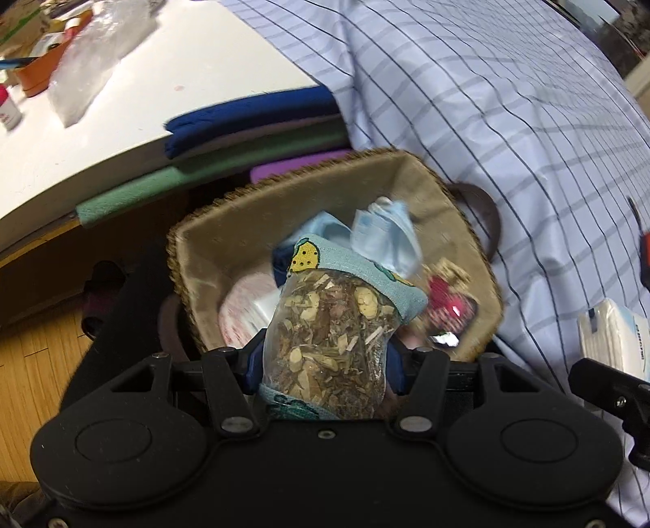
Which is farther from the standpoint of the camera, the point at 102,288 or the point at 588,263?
the point at 102,288

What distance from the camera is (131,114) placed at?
0.853ft

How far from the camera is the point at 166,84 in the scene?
0.920 ft

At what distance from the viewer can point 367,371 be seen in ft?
0.379

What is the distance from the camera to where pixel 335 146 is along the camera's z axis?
34.6 centimetres

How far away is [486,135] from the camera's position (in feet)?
0.759

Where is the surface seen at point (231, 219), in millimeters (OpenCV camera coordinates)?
(-73, -34, 221)

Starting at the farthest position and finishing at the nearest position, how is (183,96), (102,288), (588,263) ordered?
(102,288), (183,96), (588,263)

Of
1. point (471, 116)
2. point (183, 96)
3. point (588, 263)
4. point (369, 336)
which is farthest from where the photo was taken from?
point (183, 96)

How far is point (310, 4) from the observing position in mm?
336

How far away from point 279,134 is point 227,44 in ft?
0.577

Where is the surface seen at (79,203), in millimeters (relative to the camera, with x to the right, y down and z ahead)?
(-290, -72, 262)

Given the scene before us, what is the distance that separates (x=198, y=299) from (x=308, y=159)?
21.4cm

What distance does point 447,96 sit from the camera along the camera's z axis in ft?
0.813

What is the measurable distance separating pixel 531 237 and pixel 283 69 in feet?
1.067

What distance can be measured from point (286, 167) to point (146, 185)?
16.2cm

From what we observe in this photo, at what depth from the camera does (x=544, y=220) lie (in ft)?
0.659

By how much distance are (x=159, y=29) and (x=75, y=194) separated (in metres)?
0.310

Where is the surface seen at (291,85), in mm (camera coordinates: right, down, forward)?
(-42, -204, 301)

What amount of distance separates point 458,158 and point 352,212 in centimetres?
11.5

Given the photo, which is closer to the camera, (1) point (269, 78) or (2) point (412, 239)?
(2) point (412, 239)

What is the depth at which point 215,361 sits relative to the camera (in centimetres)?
9.2

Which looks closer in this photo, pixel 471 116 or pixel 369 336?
pixel 369 336
